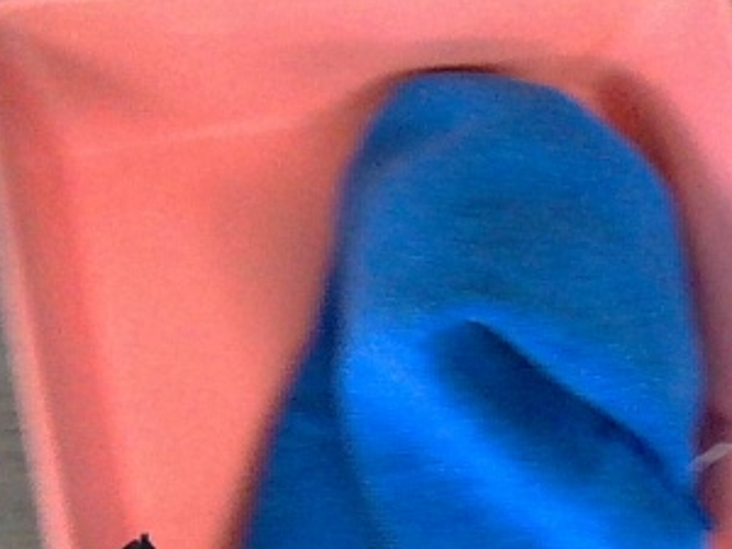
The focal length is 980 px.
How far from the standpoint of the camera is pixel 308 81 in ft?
1.19

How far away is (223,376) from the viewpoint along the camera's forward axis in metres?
0.38

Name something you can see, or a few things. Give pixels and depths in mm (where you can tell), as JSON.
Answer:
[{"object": "blue towel", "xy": [486, 403], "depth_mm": 284}, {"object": "salmon-pink bin", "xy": [86, 394]}]

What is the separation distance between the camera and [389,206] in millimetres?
302

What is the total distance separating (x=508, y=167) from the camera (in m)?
0.30

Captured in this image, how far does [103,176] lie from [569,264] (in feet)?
0.64

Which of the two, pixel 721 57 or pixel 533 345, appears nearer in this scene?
pixel 533 345

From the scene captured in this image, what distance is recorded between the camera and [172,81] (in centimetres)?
34.7

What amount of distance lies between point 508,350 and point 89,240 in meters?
0.18

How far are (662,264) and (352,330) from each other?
10.4cm

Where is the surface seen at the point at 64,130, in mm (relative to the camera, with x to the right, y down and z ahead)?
(-107, -51, 366)

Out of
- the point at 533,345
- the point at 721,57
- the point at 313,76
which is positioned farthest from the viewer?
the point at 313,76

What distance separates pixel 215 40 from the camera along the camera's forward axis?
330 mm

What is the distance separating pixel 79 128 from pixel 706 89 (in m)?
0.22

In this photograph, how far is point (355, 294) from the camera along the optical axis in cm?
29.6

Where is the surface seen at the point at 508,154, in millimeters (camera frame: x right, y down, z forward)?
(45, -37, 304)

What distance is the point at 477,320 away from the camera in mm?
274

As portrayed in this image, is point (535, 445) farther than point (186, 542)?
No
